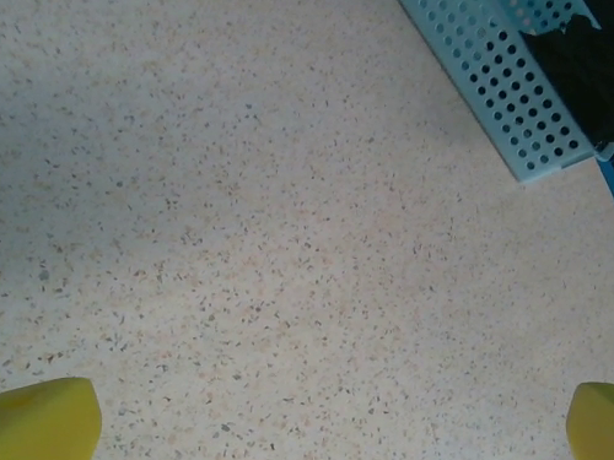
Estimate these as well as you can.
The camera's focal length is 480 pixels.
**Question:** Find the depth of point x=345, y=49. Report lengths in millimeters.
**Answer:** Seen from the camera, point x=345, y=49 lies at a depth of 412mm.

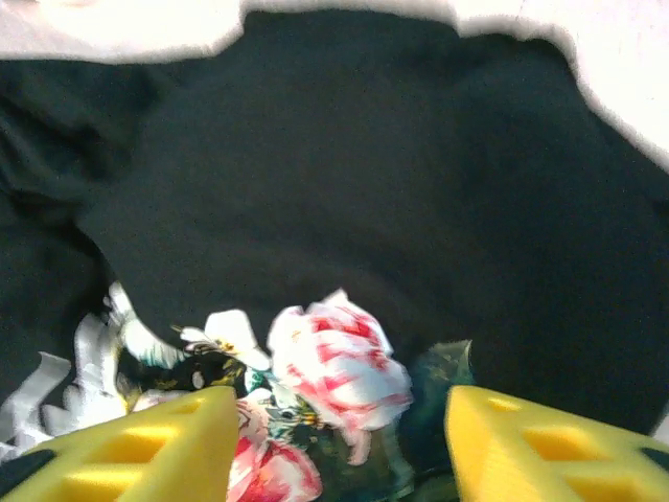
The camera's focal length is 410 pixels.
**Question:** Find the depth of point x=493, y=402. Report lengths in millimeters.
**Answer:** Seen from the camera, point x=493, y=402 lies at a depth of 80mm.

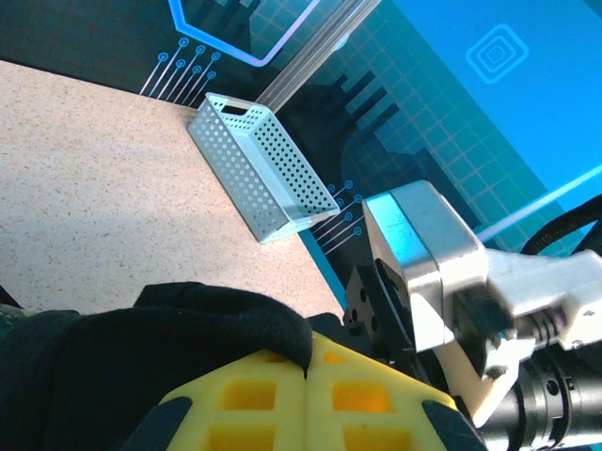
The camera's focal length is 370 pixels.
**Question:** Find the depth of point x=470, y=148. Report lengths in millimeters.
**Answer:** Seen from the camera, point x=470, y=148 lies at a depth of 638mm.

